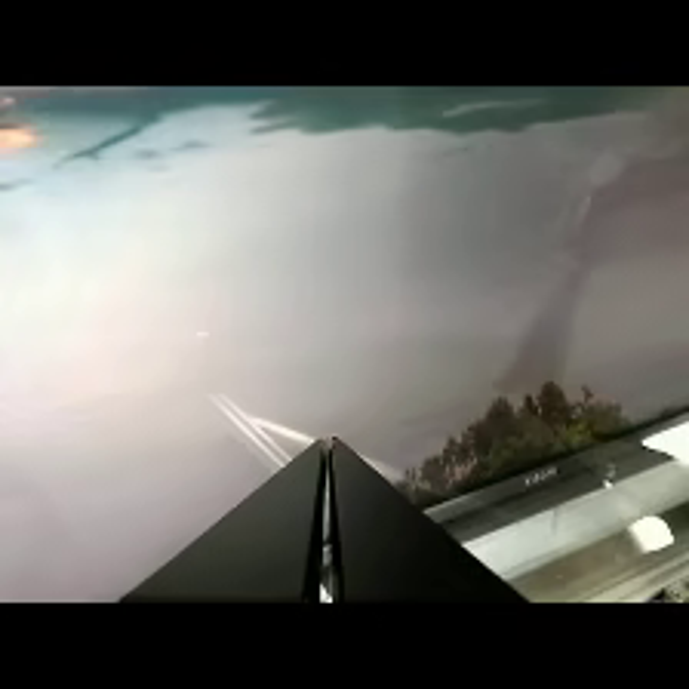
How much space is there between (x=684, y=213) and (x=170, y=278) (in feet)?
1.139

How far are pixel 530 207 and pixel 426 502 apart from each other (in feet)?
0.631

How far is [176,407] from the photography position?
0.370 metres

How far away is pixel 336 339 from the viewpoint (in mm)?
401

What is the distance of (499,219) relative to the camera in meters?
0.426

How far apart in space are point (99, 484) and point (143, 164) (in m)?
0.156

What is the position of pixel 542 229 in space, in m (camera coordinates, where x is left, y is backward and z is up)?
(-0.133, -0.442, 0.076)

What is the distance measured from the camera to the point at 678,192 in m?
0.482

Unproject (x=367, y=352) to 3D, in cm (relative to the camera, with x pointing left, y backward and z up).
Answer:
(-2.6, -41.2, 0.2)

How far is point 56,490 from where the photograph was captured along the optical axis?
35.5cm

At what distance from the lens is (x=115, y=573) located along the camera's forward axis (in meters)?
0.383

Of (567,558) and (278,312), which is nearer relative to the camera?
(278,312)

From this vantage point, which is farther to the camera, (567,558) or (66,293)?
(567,558)

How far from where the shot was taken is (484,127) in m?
0.404

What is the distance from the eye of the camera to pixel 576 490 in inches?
20.51

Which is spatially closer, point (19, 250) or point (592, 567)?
point (19, 250)

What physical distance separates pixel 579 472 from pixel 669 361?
0.340 feet

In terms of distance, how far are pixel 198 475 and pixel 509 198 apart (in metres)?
0.233

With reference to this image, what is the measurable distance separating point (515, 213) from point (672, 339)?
18.1 centimetres

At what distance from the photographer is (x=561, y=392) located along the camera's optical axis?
1.609 feet

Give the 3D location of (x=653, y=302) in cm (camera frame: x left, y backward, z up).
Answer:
(-22.7, -50.4, 3.6)
